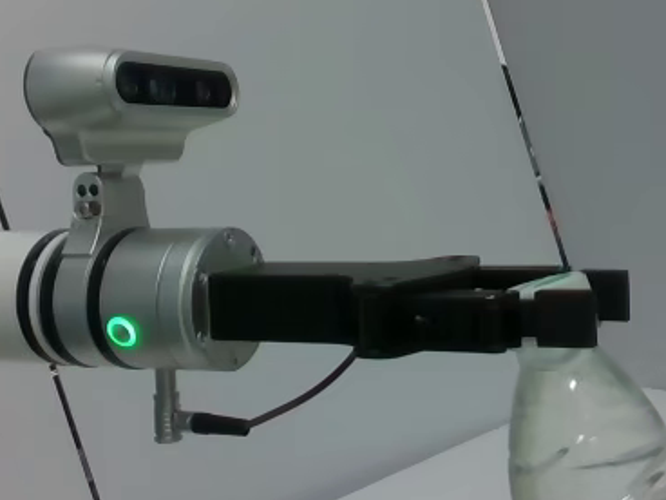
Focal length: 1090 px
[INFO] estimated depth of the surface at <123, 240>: 17.0 in
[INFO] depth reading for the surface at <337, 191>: 33.8 in
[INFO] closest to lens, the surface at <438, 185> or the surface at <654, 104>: the surface at <654, 104>
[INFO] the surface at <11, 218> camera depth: 31.4 in
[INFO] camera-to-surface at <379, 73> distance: 34.0 in
